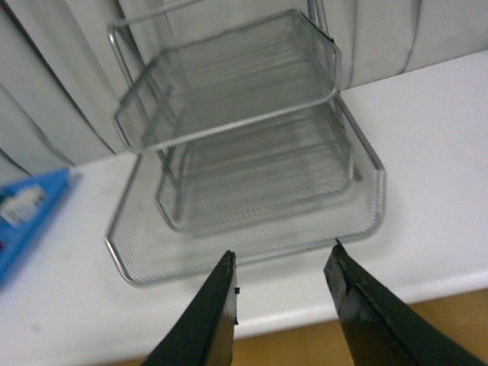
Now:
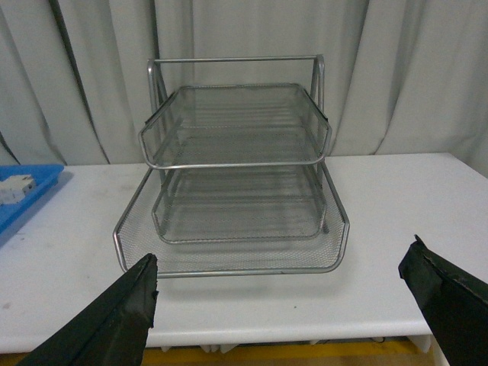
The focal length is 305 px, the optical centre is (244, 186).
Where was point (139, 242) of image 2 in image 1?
[143, 239]
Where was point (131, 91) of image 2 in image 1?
[110, 71]
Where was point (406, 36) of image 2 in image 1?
out of view
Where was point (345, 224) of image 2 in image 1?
[378, 171]
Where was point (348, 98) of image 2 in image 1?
[358, 11]
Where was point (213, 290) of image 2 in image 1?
[239, 274]
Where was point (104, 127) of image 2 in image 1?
[96, 118]
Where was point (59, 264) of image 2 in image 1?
[79, 273]
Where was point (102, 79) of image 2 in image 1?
[76, 65]
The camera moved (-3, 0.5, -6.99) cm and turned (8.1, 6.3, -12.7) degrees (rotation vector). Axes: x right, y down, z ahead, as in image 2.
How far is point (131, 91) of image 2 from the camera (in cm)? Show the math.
Same point in image 1: (110, 71)
Lens distortion: small
With the camera's turn undone = (110, 71) rotated by (-8.1, -6.3, 12.7) degrees = (101, 83)
Parallax in x = 101 − 131 = -30 px
Pixels from centre = 101 − 244 = -143 px
Depth = (focal length × move right − pixels from centre × move ahead) ÷ parallax = (305 × (-3) − (-143) × (-6.99)) ÷ (-30) = (-915 − 999.57) ÷ (-30) = -1914.57 ÷ (-30) = 63.8 cm
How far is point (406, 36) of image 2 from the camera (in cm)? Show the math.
Same point in image 1: out of view, so can't triangulate
Estimated depth ≈ 59.8 cm
